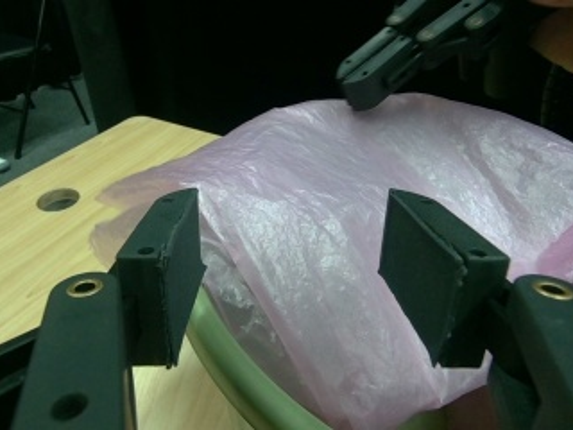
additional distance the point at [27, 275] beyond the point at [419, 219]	27.3cm
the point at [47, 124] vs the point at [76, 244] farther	the point at [47, 124]
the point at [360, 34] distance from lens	101.2cm
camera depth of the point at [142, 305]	7.7cm
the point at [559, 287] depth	7.2cm
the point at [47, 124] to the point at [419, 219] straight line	237.1cm
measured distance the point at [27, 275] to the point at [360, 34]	94.3cm
